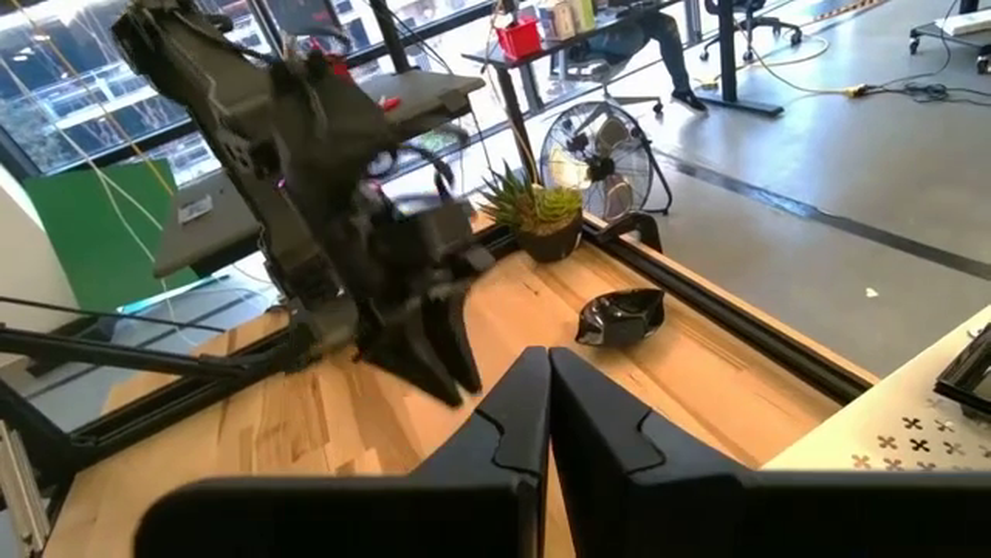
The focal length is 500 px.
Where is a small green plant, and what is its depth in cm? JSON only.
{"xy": [531, 208], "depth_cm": 66.9}
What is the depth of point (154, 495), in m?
0.550
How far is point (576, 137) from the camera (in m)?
2.254
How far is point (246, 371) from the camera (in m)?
0.663
